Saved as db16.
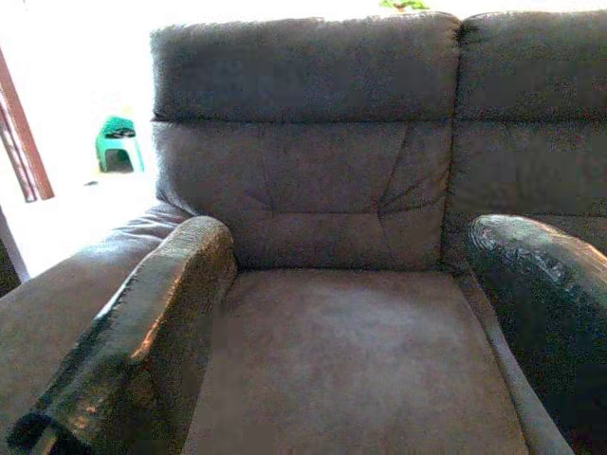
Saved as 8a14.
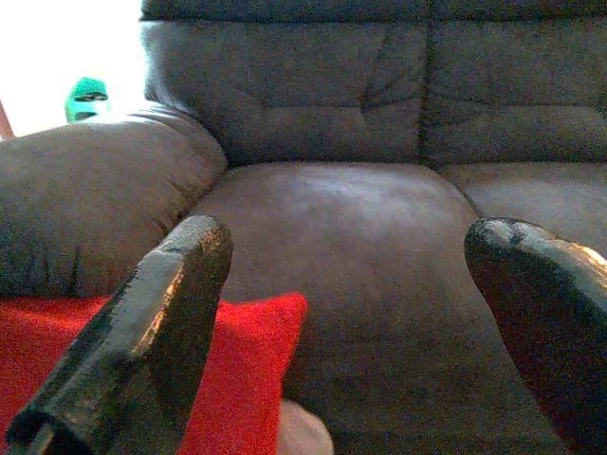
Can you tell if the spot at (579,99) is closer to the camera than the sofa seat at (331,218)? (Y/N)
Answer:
N
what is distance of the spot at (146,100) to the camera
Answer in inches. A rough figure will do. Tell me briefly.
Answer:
Somewhere near 34 in.
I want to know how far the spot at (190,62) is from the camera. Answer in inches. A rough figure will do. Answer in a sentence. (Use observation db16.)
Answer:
I'd estimate 30 in.
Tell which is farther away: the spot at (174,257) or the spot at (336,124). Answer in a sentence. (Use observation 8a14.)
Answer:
That would be the spot at (336,124).
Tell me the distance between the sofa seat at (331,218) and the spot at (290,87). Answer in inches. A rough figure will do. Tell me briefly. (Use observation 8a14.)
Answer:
About 16 in, straight-line.
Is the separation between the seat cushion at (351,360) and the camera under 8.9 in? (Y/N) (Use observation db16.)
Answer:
N
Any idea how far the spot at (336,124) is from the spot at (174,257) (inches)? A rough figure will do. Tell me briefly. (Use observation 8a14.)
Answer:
Looks like 31 in.
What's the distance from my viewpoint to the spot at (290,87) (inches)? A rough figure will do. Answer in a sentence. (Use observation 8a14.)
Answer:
That's 32 in.
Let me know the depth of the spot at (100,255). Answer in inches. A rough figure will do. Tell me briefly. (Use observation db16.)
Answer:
25 in, roughly.
